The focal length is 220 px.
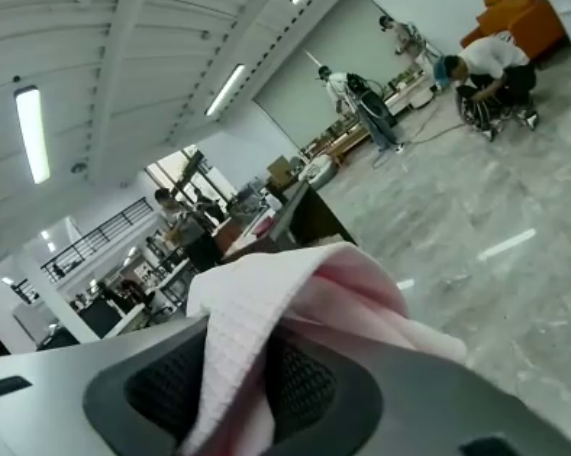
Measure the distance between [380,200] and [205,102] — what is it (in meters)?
3.452

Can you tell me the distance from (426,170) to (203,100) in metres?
3.648

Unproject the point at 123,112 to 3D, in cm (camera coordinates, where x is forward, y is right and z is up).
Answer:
(210.3, -206.1, 152.0)

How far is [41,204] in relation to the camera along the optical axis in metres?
1.838

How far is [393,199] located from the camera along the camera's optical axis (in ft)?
6.777

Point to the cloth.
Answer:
(236, 339)

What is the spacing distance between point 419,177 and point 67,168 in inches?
164.58

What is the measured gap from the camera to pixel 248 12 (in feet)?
7.046

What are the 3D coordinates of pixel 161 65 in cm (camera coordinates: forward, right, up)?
(196.8, -144.7, 201.5)

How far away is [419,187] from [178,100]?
11.816 feet

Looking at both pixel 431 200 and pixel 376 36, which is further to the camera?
pixel 376 36

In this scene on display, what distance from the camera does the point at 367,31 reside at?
3.071 metres

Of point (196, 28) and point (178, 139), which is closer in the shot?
point (196, 28)

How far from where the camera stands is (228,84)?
314.0 cm

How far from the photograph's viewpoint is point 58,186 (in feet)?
6.566

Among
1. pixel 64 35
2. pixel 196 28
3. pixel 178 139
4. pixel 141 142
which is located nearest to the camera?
pixel 64 35

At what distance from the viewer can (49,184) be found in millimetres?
1811

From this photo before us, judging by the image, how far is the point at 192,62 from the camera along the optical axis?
2395 mm
